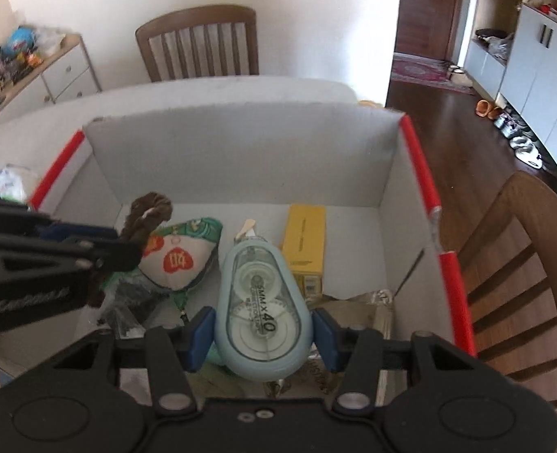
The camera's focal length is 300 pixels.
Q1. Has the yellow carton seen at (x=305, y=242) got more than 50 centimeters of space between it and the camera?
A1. No

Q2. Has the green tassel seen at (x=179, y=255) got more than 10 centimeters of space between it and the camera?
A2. Yes

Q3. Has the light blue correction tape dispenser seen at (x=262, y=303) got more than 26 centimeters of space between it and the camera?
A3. No

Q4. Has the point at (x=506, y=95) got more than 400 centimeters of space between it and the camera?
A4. No

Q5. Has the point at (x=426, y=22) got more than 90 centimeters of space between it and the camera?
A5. Yes

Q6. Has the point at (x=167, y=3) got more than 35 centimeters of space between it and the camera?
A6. Yes

